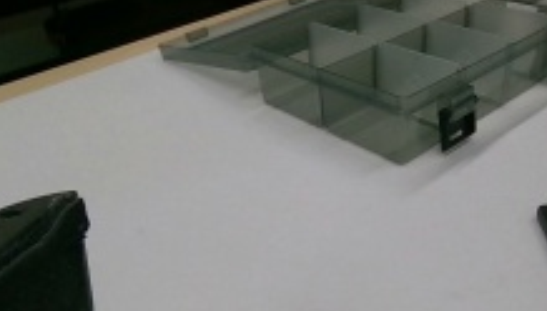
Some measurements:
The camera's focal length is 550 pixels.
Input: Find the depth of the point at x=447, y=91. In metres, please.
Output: Around 0.288 metres.
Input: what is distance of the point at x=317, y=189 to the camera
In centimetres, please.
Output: 28.6 centimetres.
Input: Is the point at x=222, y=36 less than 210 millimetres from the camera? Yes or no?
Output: No
